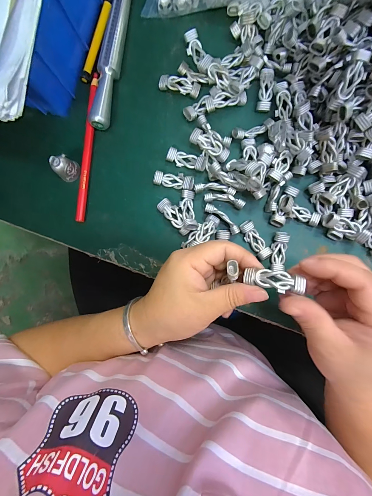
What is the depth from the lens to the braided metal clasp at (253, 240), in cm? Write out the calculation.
Edges: (243, 222), (267, 259)
Actual span parallel to the image plane ≈ 4.8 cm
Apparent span = √((267 − 243)² + (259 − 222)²) = 44 px
Focal length ≈ 240 px
Distance from the camera = focal length × actual span ÷ apparent span = 240 × 4.8 ÷ 44 = 26.2 cm
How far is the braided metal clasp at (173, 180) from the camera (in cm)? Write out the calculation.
Edges: (153, 178), (194, 183)
Actual span parallel to the image plane ≈ 4.6 cm
Apparent span = √((194 − 153)² + (183 − 178)²) = 41 px
Distance from the camera = focal length × actual span ÷ apparent span = 240 × 4.6 ÷ 41 = 26.9 cm
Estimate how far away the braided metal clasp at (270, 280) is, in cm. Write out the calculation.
Edges: (243, 271), (306, 289)
Actual span parallel to the image plane ≈ 5.1 cm
Apparent span = √((306 − 243)² + (289 − 271)²) = 66 px
Distance from the camera = focal length × actual span ÷ apparent span = 240 × 5.1 ÷ 66 = 18.5 cm
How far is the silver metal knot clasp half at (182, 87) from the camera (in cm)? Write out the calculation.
Edges: (159, 80), (200, 90)
Actual span parallel to the image plane ≈ 4.7 cm
Apparent span = √((200 − 159)² + (90 − 80)²) = 42 px
Distance from the camera = focal length × actual span ÷ apparent span = 240 × 4.7 ÷ 42 = 26.9 cm
